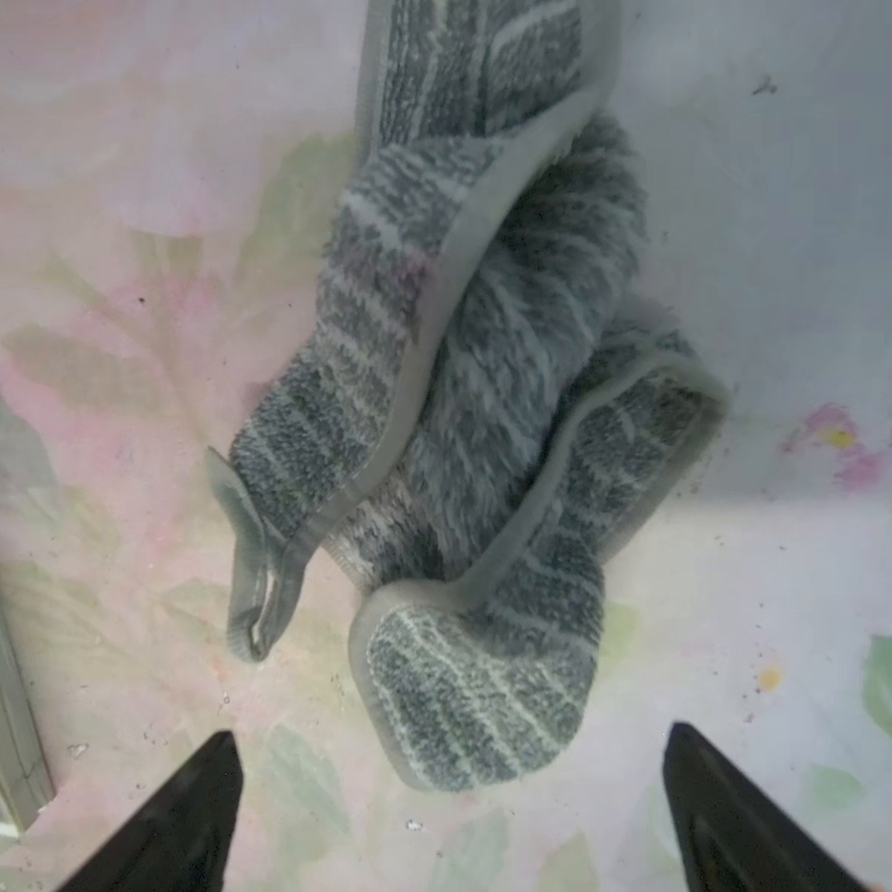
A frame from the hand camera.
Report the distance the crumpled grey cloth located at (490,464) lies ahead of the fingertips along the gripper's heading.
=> 1.1 inches.
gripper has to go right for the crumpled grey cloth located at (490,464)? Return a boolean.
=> True
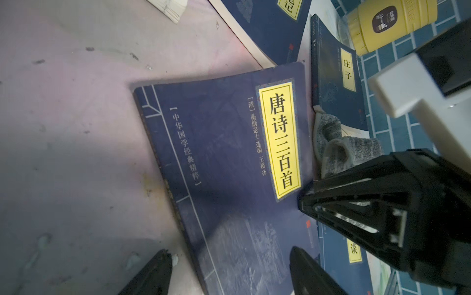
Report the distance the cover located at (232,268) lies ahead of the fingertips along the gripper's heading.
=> 0.4 inches.
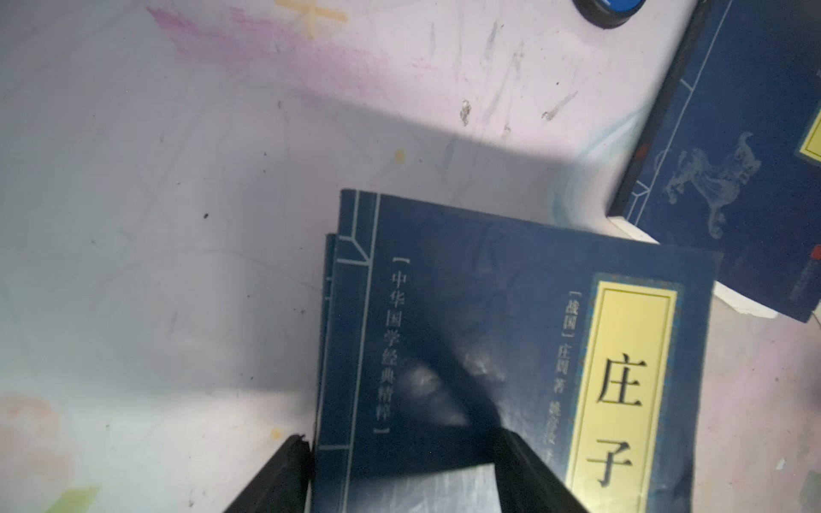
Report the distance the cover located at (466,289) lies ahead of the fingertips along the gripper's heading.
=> 0.6 inches.
